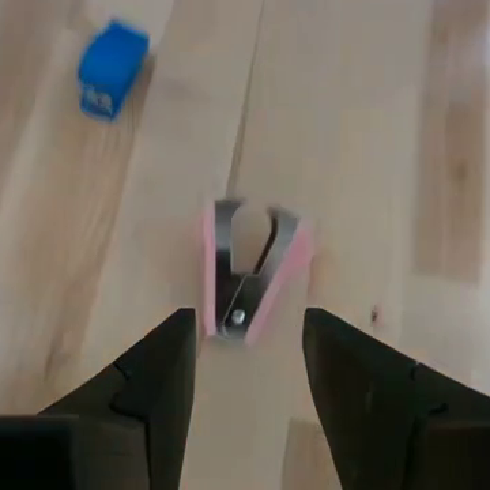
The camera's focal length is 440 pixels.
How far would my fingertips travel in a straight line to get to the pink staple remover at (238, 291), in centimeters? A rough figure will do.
Something like 6 centimeters.
